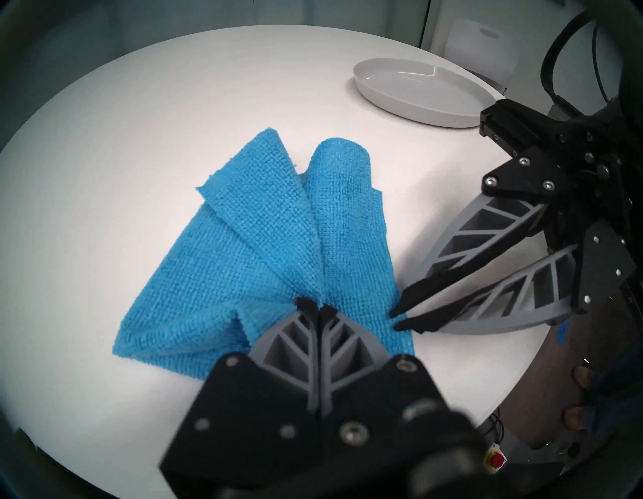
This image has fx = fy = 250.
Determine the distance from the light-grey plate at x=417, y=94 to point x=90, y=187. About 15 inches.
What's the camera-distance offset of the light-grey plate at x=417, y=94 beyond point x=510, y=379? About 8 inches.
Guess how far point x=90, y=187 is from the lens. About 7 inches.
